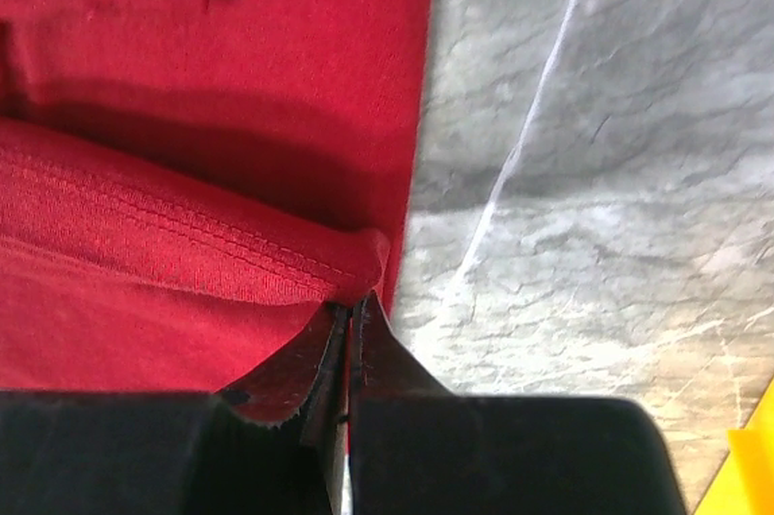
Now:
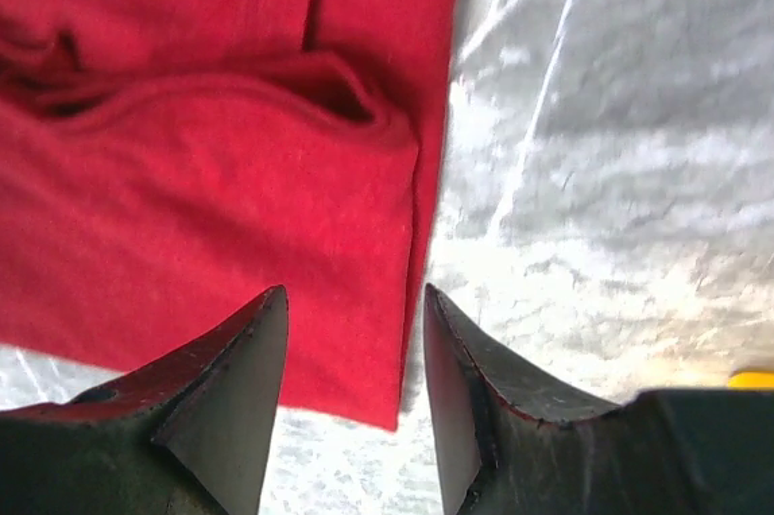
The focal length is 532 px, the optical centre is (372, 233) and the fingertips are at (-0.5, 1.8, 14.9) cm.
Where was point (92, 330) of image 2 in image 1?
out of view
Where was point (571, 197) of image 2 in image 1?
[602, 150]
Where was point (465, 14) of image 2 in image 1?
out of view
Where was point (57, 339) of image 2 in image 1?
out of view
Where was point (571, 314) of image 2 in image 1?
[591, 297]
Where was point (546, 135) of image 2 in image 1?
[573, 67]
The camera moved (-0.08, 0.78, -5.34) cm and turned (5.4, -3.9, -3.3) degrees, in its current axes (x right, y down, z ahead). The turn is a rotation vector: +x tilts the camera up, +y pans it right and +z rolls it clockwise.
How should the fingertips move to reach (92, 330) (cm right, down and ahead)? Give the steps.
Match in image 1: out of view, so can't triangulate
Estimated depth ≈ 27.6 cm
Right of the camera ≈ -14.7 cm
Down from the camera ≈ 5.1 cm
From the fingertips = (right, down, depth) - fingertips = (-14.7, 5.1, 27.6) - (-0.5, 1.8, 14.9) = (-14.2, 3.3, 12.7) cm
Is that point where the fingertips would close? no
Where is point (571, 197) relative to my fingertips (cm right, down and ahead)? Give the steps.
Match in image 1: (602, 150)
Lens distortion: small
Without the rotation = (602, 150) rotated by (-5.4, 3.9, 3.3) degrees = (647, 214)
Shift in x = 647 - 571 = 76 px
Pixels from centre = 647 - 372 = 275 px
Depth = (focal length · move right - pixels from centre · move ahead) / shift = (532 · (-0.08) - 275 · (-5.34)) / 76 = (-42.56 - (-1468.5)) / 76 = 1425.94 / 76 = 18.8 cm
Right of the camera = (x - centre x) · depth / focal length = (571 - 372) · 18.8 / 532 = 7.0 cm
Down from the camera = (y - centre y) · depth / focal length = (197 - 233) · 18.8 / 532 = -1.3 cm
From the fingertips = (right, down, depth) - fingertips = (7.0, -1.3, 18.8) - (-0.5, 1.8, 14.9) = (7.5, -3.1, 3.9) cm
Is that point where the fingertips would close? no
